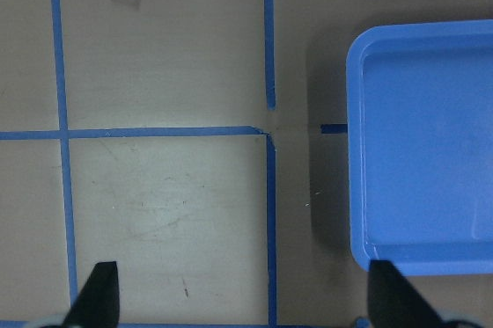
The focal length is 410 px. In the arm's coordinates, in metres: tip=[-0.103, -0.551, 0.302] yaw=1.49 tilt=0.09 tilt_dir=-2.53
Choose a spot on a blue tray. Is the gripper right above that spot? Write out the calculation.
Blue tray: pixel (419, 79)
Spot straight below the gripper: (242, 156)
Gap right in the picture: about 0.194 m
Gap up in the picture: about 0.082 m
Picture right, in the arm's axes = (cos(yaw), sin(yaw)) = (cos(1.49), sin(1.49)) = (0.081, 0.997)
Picture up, in the arm's axes = (-sin(yaw), cos(yaw)) = (-0.997, 0.081)
Move = gap right * picture right + gap up * picture up = 0.194 * (0.081, 0.997) + 0.082 * (-0.997, 0.081) = (-0.066, 0.200) m
Goal = tip + move = (-0.103, -0.551) + (-0.066, 0.200) = (-0.169, -0.351) m
Distance to move = sqrt((-0.066)^2 + 0.200^2) = 0.211 m
Lined up (within 0.02 m)? 0.211 >= 0.02, so no
